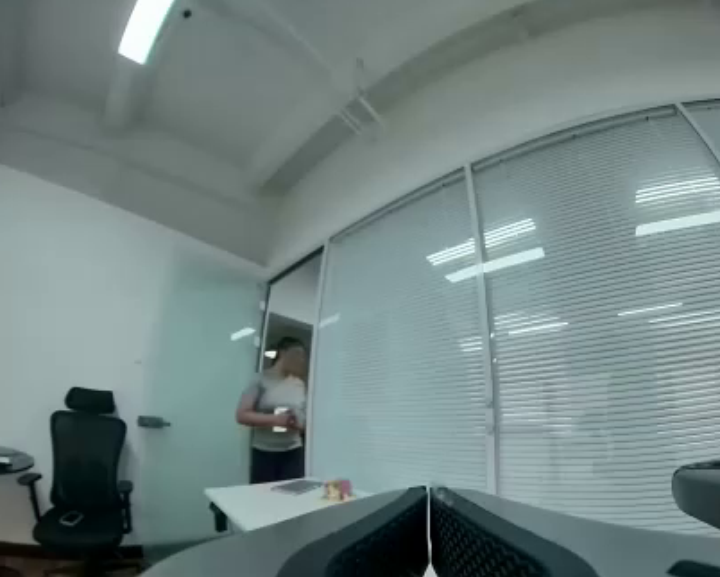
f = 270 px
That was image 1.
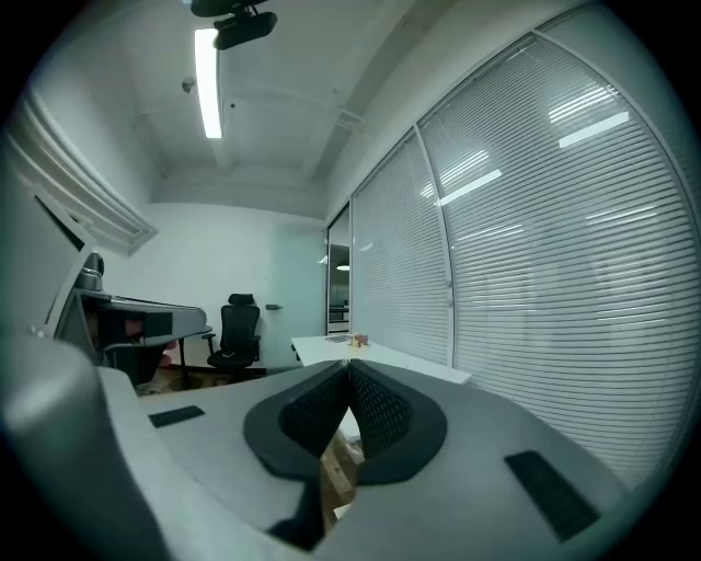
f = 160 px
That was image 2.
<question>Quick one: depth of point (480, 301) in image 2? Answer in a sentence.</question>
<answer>Relative to the camera, point (480, 301) in image 2 sits at a depth of 0.63 m.</answer>
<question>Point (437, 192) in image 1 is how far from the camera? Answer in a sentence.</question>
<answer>Point (437, 192) in image 1 has a depth from the camera of 1.52 m.</answer>
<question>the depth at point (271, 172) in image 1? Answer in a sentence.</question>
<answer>The camera sees point (271, 172) in image 1 at a depth of 2.89 m.</answer>
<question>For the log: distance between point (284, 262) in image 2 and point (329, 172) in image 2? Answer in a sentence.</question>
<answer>The real-world distance between point (284, 262) in image 2 and point (329, 172) in image 2 is approximately 1.98 m.</answer>
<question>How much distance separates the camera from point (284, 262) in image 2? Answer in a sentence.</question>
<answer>The distance between the lens and point (284, 262) in image 2 is 2.40 m.</answer>
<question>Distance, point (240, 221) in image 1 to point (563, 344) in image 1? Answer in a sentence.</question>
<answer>The distance from point (240, 221) in image 1 to point (563, 344) in image 1 is 2.96 m.</answer>
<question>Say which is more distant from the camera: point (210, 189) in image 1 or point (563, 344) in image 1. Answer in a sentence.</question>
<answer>Of point (210, 189) in image 1 and point (563, 344) in image 1, the camera is farther from point (210, 189) in image 1.</answer>
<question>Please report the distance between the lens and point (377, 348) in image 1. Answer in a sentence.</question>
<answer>Point (377, 348) in image 1 has a depth from the camera of 1.38 m.</answer>
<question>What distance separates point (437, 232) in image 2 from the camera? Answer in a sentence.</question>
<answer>Point (437, 232) in image 2 appears at a camera distance of 0.87 m.</answer>
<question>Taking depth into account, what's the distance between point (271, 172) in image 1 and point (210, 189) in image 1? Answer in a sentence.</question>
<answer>A string stretched from point (271, 172) in image 1 to point (210, 189) in image 1 would measure 0.62 m.</answer>
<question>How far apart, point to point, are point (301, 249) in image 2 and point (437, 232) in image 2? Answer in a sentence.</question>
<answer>Taking depth into account, point (301, 249) in image 2 and point (437, 232) in image 2 are 2.14 m apart.</answer>
